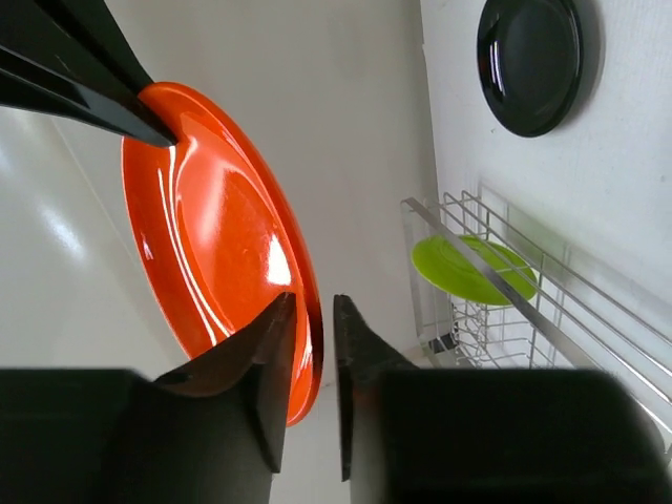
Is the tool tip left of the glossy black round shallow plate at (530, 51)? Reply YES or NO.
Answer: YES.
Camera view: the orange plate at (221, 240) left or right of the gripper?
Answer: left
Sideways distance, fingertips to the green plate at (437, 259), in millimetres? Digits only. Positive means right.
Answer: +130
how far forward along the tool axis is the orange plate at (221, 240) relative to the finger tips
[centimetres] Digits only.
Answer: 5.0
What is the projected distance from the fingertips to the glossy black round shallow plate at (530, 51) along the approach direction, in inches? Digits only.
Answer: 12.6
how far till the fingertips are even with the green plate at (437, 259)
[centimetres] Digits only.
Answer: 21.8
